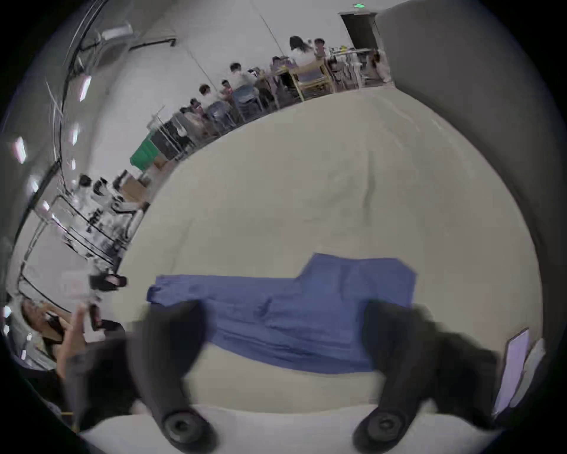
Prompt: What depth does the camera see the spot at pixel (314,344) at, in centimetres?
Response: 22.6 centimetres.

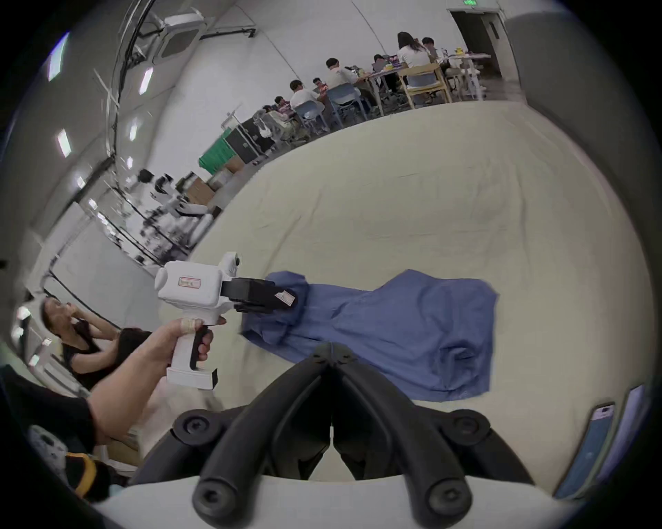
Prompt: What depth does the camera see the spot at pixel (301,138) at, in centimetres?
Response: 363.3 centimetres.

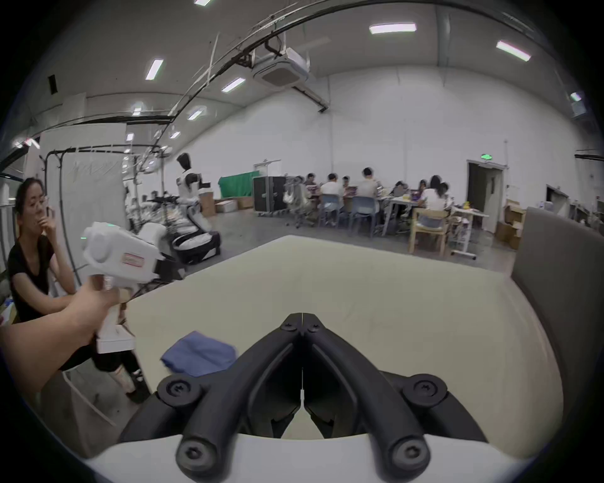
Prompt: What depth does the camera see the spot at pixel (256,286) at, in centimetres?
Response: 85.5 centimetres.

